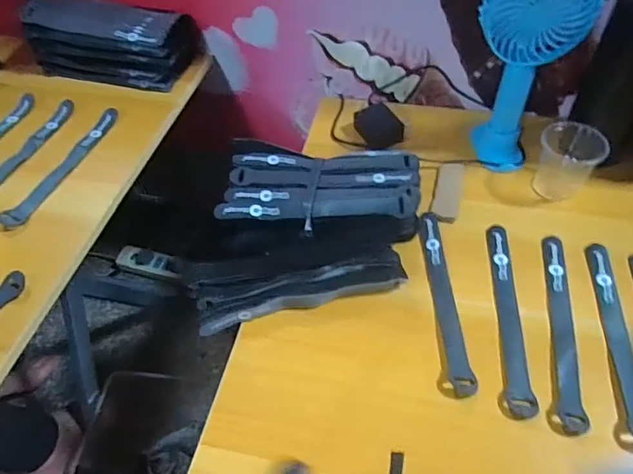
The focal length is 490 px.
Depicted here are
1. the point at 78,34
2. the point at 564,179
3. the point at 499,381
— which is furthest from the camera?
the point at 78,34

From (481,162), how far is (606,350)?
10.36 inches

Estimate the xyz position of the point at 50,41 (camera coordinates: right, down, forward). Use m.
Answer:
(-0.400, -0.294, 0.730)

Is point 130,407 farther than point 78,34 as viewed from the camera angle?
Yes

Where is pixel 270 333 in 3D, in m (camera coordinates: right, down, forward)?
(-0.043, 0.090, 0.450)

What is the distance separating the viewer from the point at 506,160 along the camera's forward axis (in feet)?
1.96

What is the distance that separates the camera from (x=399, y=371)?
0.43m

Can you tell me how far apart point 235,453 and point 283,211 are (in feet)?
0.78

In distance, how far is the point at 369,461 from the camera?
377 mm

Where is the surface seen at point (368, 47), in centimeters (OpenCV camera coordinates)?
(7.4, -26.9, 69.2)

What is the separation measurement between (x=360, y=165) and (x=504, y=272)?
7.47 inches

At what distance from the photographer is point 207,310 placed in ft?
1.50

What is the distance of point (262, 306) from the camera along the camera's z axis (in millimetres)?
459

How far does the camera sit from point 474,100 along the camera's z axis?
688mm

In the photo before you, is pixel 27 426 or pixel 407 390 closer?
pixel 407 390

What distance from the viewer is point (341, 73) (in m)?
0.73

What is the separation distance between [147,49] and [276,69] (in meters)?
0.19

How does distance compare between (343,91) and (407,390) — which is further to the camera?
(343,91)

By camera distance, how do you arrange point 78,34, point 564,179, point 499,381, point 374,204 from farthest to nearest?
point 78,34
point 564,179
point 374,204
point 499,381

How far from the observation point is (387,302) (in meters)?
0.47

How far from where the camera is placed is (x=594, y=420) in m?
0.39

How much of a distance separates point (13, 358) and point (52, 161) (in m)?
0.28

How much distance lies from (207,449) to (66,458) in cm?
54.7
